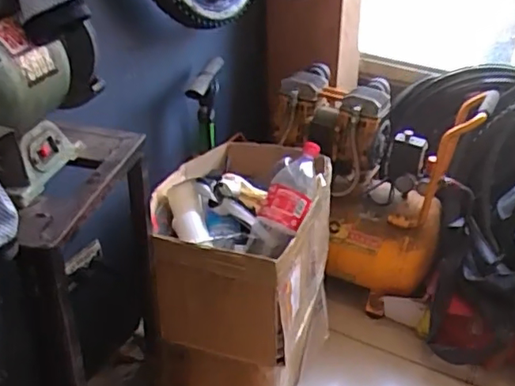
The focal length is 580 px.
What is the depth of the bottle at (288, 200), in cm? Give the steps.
Edges: (312, 142), (266, 257)
Real size ≈ 24.3 cm
Size in the image = √((312 - 266)² + (257 - 142)²) = 124 px
Distance = focal length · real size / size in the image = 580 · 24.3 / 124 = 113.7 cm
